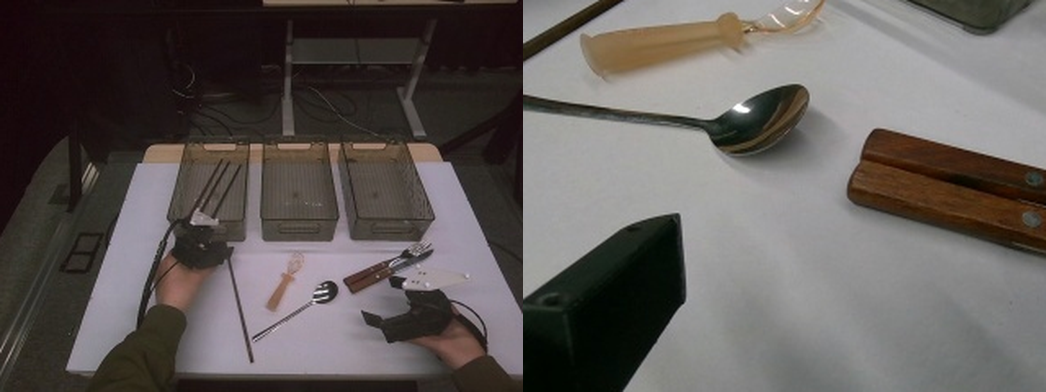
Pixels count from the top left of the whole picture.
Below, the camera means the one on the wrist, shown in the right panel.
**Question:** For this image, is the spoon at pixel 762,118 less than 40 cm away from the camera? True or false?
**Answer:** true

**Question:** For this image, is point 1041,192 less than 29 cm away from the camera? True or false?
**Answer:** true

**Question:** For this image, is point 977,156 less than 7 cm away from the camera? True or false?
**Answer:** false

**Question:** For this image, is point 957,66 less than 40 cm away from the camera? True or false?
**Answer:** true

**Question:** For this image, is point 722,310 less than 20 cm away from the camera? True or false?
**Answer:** true

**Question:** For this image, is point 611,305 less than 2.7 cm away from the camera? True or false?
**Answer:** false

